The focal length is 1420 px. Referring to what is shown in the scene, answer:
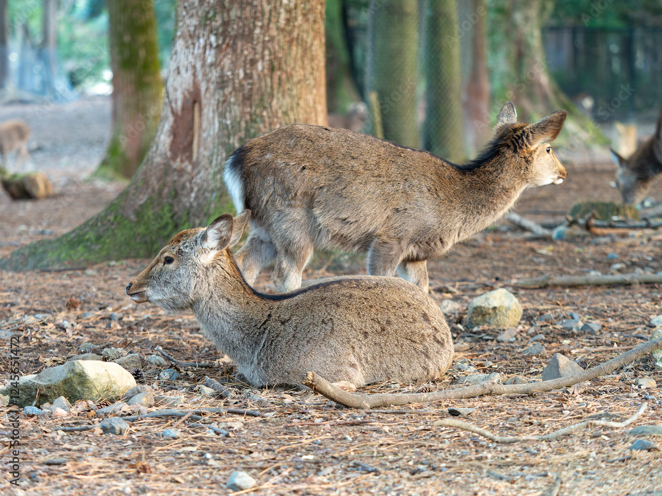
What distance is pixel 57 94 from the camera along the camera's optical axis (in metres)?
73.2

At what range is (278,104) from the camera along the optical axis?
49.0ft

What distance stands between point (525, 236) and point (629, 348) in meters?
9.39

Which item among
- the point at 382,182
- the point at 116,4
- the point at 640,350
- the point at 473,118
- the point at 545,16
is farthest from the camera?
the point at 545,16

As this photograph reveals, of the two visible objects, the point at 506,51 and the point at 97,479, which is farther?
the point at 506,51

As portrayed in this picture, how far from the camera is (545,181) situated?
1331 cm

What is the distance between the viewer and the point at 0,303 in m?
13.0

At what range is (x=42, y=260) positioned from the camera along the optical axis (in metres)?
16.3

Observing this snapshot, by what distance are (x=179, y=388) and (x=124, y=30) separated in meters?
20.5

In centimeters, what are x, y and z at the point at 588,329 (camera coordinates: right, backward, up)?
(201, -1112, -64)

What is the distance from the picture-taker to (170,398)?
816 centimetres

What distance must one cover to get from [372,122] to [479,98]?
14.0 metres

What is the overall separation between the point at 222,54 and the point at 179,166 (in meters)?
1.64

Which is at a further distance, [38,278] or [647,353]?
[38,278]

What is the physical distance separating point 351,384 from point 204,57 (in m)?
6.94

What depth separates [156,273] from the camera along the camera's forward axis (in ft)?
32.4

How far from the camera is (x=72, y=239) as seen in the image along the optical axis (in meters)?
16.6

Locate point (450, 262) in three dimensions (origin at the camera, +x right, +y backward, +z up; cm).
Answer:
(143, -1697, -18)

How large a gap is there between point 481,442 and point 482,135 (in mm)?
31034

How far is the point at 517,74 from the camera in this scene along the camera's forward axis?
44594 mm

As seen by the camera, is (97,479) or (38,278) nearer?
(97,479)

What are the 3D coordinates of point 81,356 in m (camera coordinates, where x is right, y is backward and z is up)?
(-1.71, -9.74, -0.75)

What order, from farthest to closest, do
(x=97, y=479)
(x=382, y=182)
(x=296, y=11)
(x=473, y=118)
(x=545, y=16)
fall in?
(x=545, y=16), (x=473, y=118), (x=296, y=11), (x=382, y=182), (x=97, y=479)
